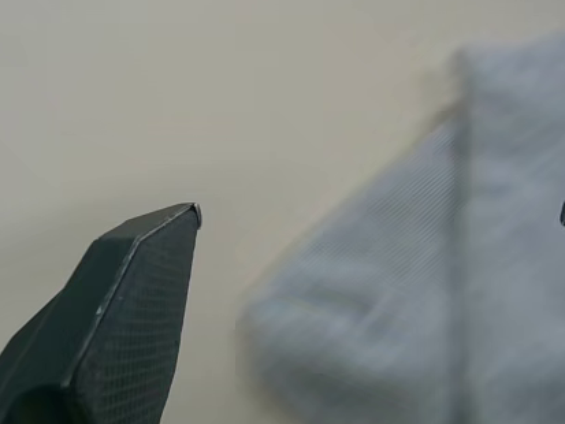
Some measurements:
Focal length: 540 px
Q: From where this photo was taken, how far away is the spot at (127,300)?
A: 7.1 cm.
Q: Which is the far one, the spot at (34,354) or the spot at (461,166)?
A: The spot at (461,166).
Q: depth check: the spot at (370,294) beyond the spot at (458,149)?
A: No.
